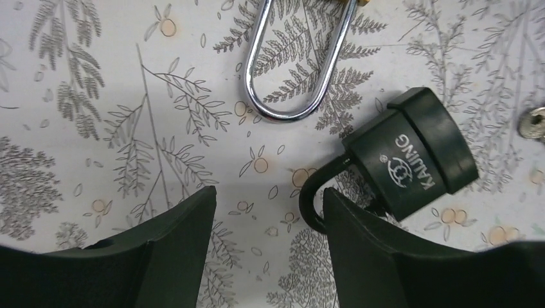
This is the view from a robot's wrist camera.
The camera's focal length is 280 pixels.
**Question:** Setting something down next to the black padlock but not between the key at (532,120) and the black padlock, which side of the black padlock should it go, right or left?
**Answer:** Left

**Question:** Sorting the black padlock and the key at (532,120) by pixel x in ascending order, which comes first, the black padlock or the key at (532,120)?
**Answer:** The black padlock

